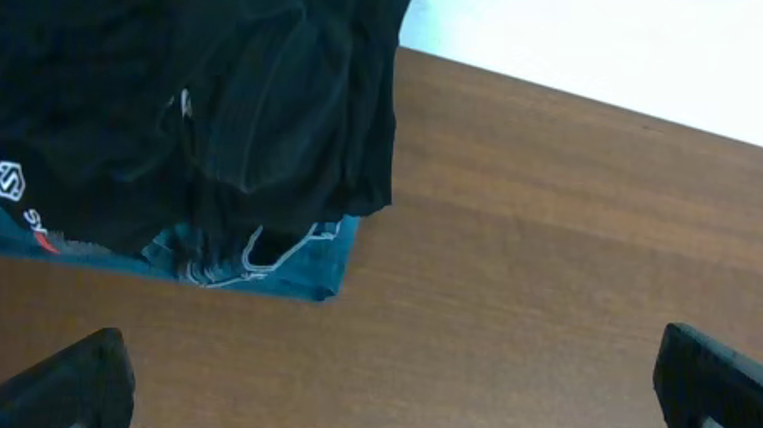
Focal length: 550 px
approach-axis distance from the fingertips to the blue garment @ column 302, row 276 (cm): 26.8
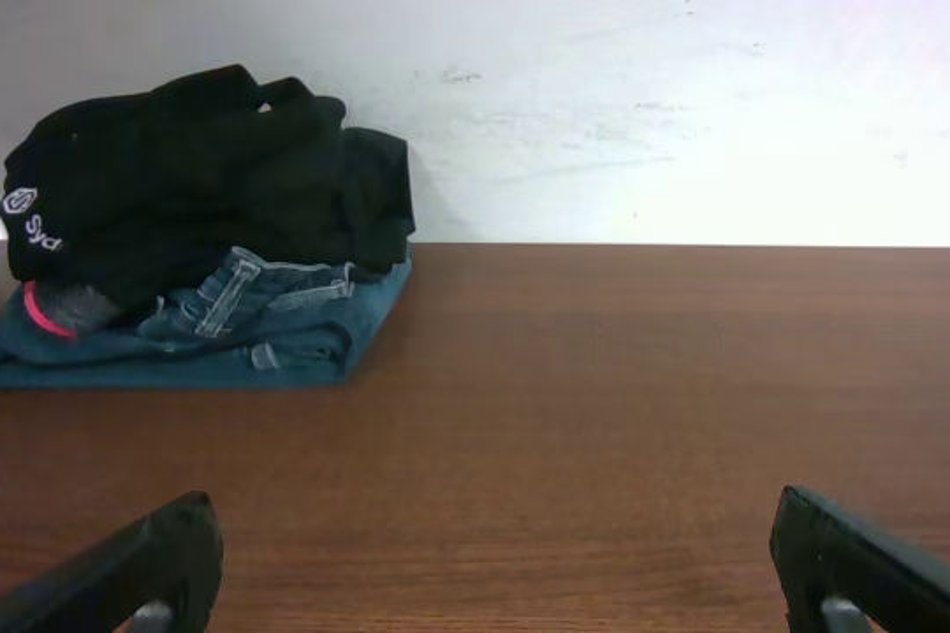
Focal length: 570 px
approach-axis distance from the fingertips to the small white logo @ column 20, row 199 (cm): 28.1
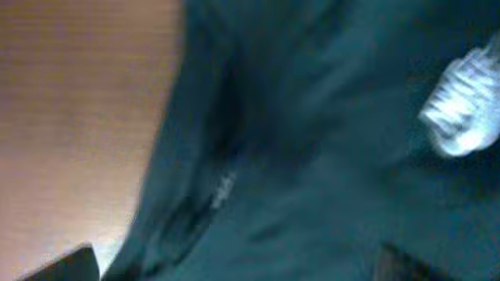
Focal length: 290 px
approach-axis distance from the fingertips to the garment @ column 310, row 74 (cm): 5.7
